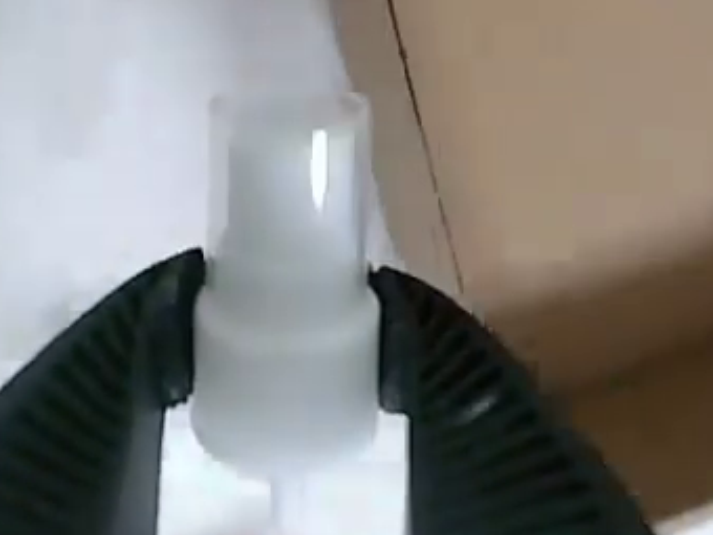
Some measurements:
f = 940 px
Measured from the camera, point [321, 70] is 20 centimeters away.
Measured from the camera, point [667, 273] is 24 centimeters away.
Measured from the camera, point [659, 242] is 24 centimeters away.
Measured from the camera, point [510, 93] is 21 centimeters away.
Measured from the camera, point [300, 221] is 12 centimeters away.
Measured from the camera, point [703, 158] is 23 centimeters away.
